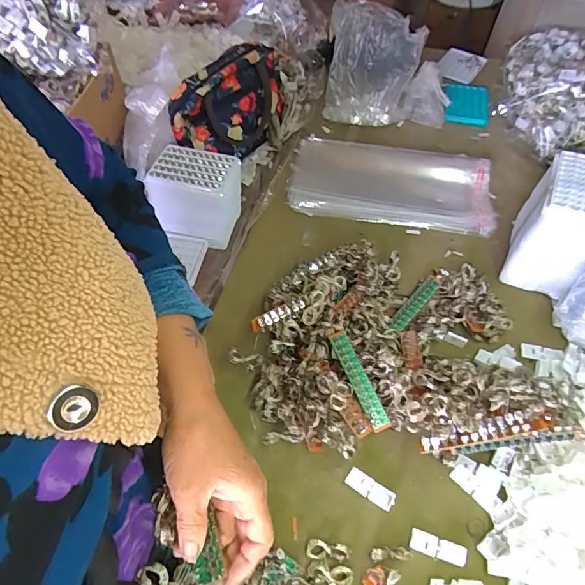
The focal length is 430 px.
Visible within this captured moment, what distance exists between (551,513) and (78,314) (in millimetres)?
487

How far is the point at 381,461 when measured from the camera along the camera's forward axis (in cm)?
50.0

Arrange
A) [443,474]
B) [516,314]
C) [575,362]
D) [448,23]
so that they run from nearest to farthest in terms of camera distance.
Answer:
[443,474], [575,362], [516,314], [448,23]

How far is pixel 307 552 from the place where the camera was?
43.9 centimetres

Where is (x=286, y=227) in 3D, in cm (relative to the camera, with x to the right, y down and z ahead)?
(-1.0, -10.6, 70.3)

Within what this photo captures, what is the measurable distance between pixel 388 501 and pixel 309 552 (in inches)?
3.93

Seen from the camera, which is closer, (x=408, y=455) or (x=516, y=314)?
(x=408, y=455)

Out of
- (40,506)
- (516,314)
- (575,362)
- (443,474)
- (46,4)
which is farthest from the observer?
(46,4)

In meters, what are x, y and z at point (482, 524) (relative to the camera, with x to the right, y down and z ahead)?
(0.205, 0.251, 0.460)

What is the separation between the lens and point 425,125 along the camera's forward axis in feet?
2.838

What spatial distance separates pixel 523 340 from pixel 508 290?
96mm

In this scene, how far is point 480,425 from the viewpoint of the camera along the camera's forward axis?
0.445 metres

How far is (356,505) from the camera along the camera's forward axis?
1.550 feet

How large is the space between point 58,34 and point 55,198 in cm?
64.9

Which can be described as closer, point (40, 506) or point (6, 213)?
point (6, 213)

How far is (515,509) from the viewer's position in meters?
0.451

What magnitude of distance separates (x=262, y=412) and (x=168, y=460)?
8.66 inches

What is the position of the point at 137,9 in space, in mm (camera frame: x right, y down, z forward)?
(-432, -788, 1214)

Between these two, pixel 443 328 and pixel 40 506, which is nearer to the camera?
pixel 40 506

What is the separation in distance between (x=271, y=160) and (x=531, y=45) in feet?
2.046

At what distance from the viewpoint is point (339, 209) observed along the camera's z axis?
0.740m

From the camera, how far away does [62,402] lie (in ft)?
0.709

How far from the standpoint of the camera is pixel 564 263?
56.3 centimetres
